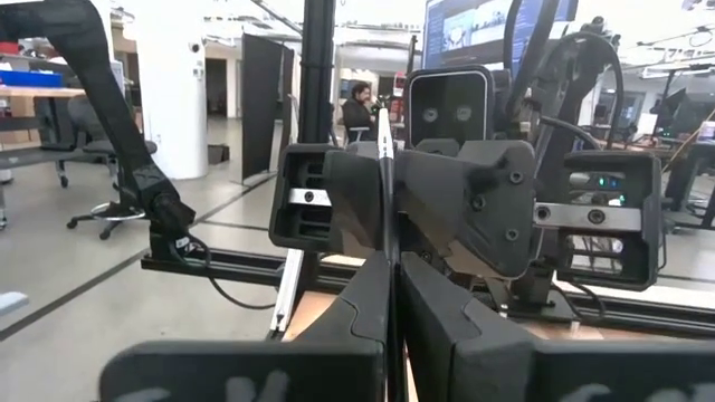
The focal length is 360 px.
Depth to pixel (680,143), please. Tell me briefly.
=> The depth is 3.71 m.
How much distance separates the camera from pixel (429,231)? Tell me briefly.
=> It's about 0.15 m away.
What's the length of the vector from pixel (680,143) to pixel (349,264)? Tell me briefly.
=> ~4.60 m
Now determine: pixel (678,44) or pixel (215,38), which is farther from the camera? Tell me briefly.
=> I think pixel (215,38).
Which object lies further away from the lens, pixel (254,63) or pixel (551,82)? Tell me briefly.
=> It's pixel (254,63).
How far away from the viewer does pixel (349,264) sit? Tell me briefly.
=> Estimated at 0.65 m.
